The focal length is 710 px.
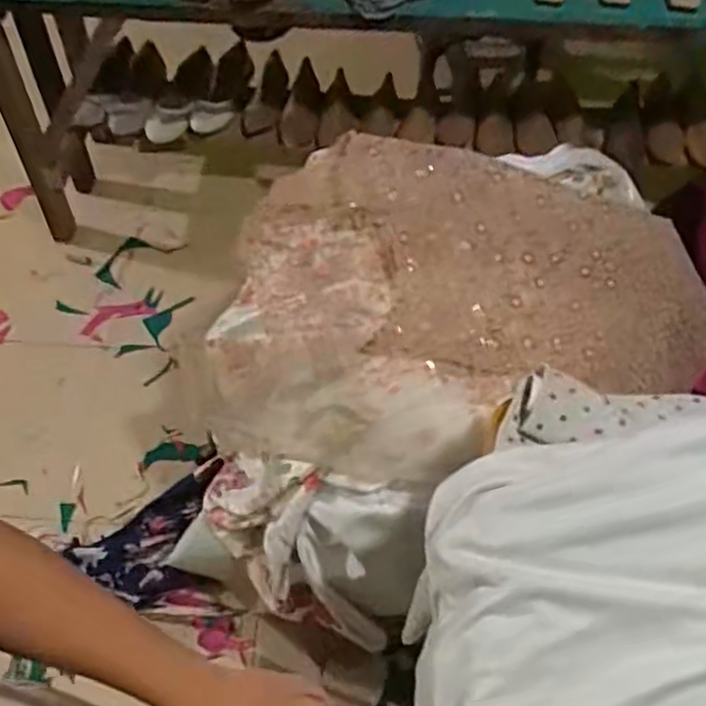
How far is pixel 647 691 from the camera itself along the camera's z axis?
1.693 feet

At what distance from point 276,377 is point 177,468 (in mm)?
556

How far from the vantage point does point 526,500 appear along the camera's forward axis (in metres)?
0.573

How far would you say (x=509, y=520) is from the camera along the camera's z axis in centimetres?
57.1

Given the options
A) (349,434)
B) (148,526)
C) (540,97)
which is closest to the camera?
(349,434)

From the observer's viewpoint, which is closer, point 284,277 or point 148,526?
point 284,277

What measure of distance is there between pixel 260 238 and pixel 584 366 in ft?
1.391

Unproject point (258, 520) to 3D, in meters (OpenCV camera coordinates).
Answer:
(-0.134, 0.237, 0.987)

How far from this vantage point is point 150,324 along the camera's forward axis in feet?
5.315

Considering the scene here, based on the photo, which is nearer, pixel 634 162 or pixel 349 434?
pixel 349 434

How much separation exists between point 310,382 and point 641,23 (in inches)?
32.91

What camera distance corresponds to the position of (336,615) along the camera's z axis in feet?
3.200

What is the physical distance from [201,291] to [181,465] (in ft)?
1.464

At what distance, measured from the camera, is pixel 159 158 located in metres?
1.921

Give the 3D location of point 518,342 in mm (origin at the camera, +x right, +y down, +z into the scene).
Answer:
(191, -11, 840)

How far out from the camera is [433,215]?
33.71 inches

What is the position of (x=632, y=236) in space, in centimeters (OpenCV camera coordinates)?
(36.0, -14.7, 95.6)

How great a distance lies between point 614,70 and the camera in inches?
76.86

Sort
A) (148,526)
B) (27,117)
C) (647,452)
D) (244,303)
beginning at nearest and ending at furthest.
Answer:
(647,452) → (244,303) → (148,526) → (27,117)

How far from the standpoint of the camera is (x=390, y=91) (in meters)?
1.676

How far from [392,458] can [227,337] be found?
28.5 cm

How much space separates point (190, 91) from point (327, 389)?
1.006 metres

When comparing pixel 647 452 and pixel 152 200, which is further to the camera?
pixel 152 200
